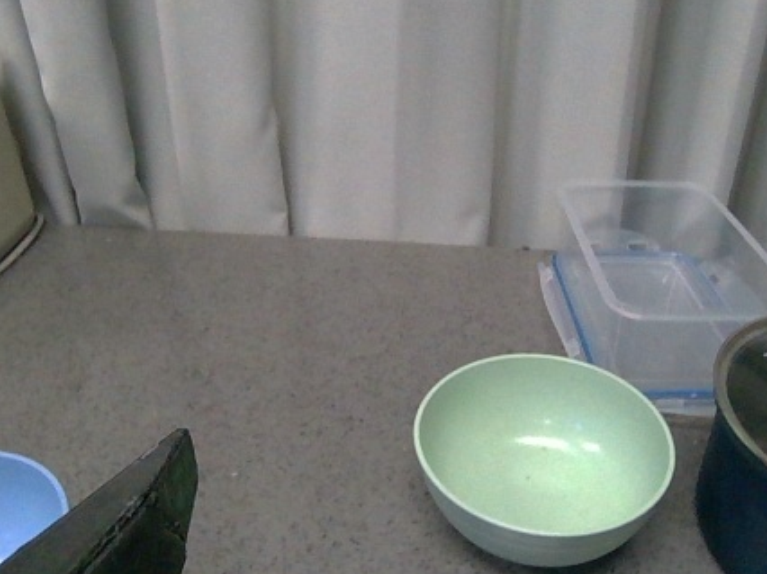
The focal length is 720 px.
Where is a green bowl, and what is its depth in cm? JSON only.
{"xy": [544, 452], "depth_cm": 42.9}
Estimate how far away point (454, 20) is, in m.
0.58
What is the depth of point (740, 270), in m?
0.56
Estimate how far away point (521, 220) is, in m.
0.68
